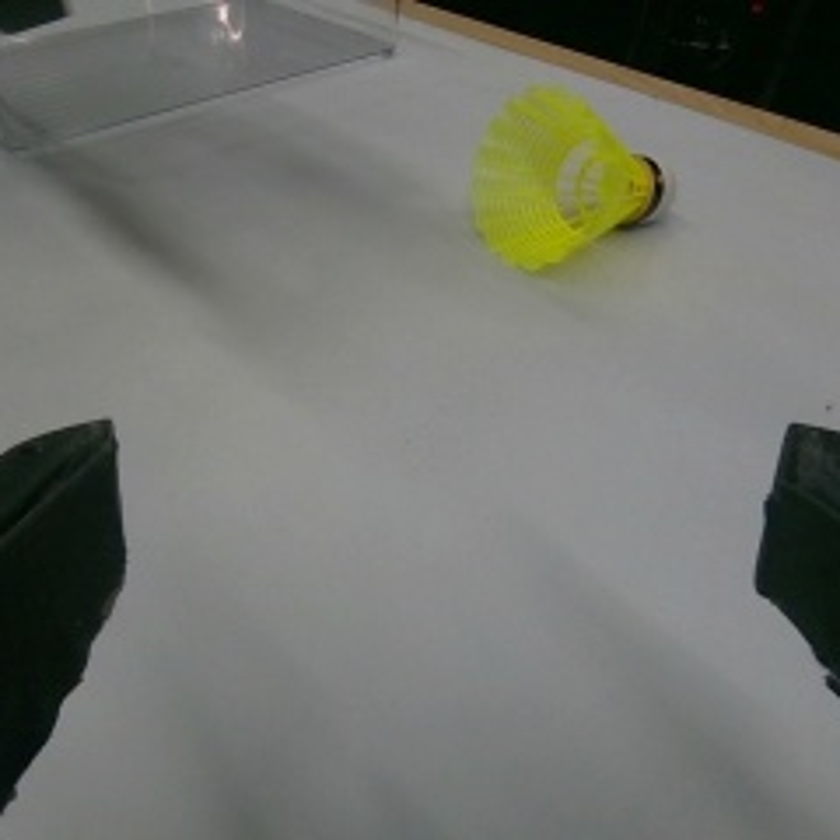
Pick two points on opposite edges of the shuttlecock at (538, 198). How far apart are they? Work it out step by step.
Physical size ≈ 6.0 cm
Edges: (492, 250), (607, 123)
Size in pixels = √((607 - 492)² + (250 - 123)²) = 171 px
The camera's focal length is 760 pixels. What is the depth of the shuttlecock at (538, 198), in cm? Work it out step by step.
Depth = focal length × physical size / size in pixels = 760 × 6.0 / 171 = 26.7 cm
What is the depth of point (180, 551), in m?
0.187
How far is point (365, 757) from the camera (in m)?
0.151
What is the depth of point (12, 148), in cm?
35.4
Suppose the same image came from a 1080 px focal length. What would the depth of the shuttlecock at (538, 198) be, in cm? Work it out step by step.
Depth = focal length × physical size / size in pixels = 1080 × 6.0 / 171 = 37.9 cm
